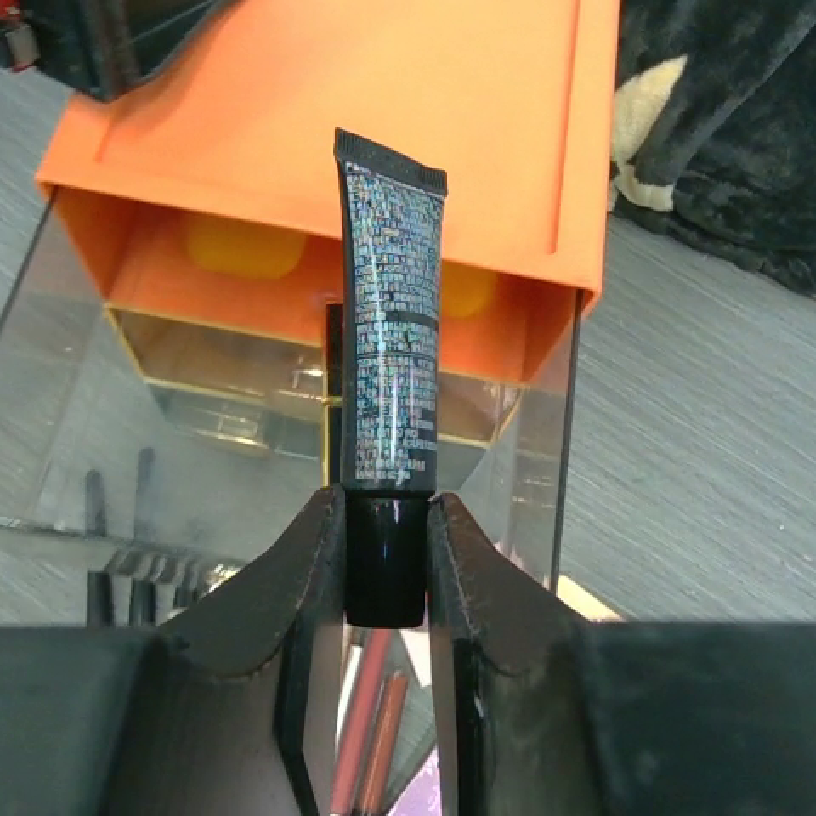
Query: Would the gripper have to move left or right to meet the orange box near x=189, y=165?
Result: Left.
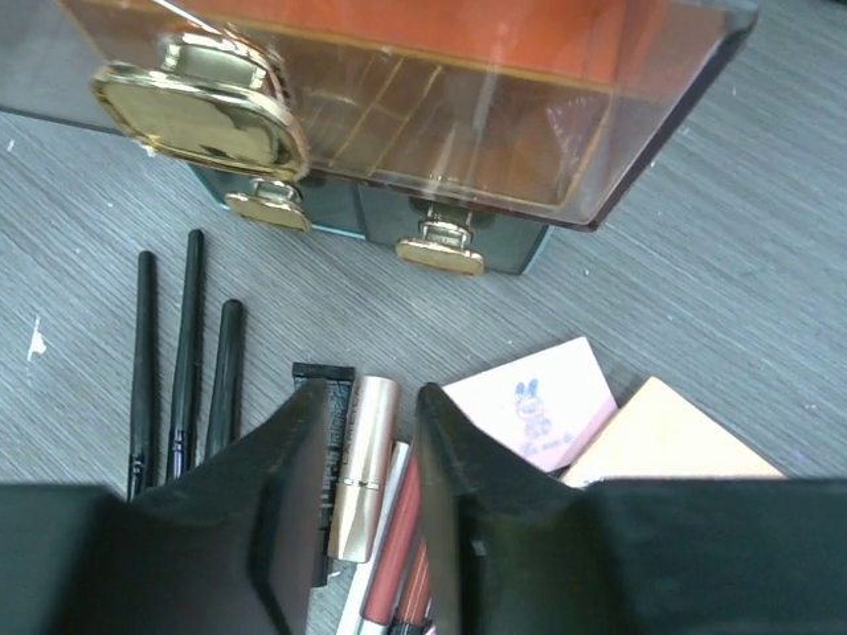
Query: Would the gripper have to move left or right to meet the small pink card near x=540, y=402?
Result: Right.
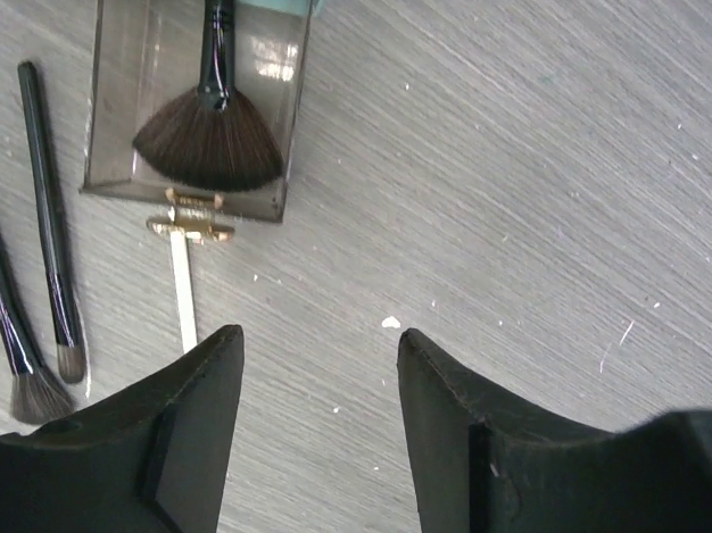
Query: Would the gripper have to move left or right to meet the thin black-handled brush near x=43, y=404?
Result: Left.
